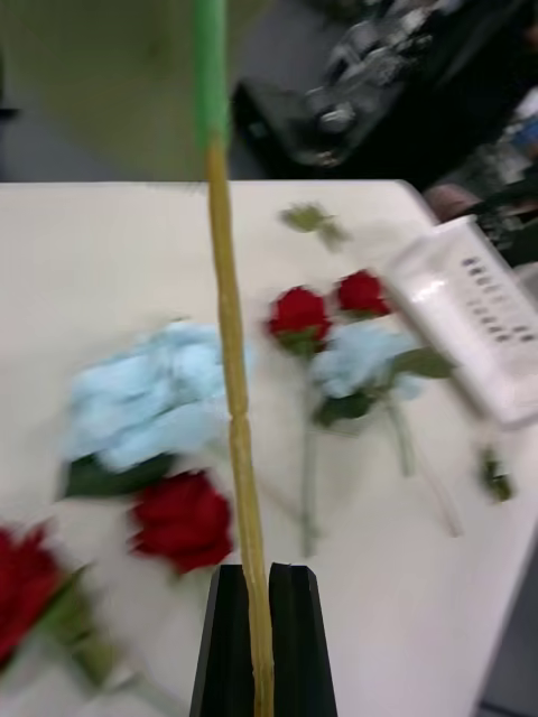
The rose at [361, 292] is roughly 2.7 inches across.
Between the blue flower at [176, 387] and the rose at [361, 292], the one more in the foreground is the blue flower.
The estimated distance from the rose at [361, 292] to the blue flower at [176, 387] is 15.4 inches.
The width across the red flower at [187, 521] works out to 2.8 inches.
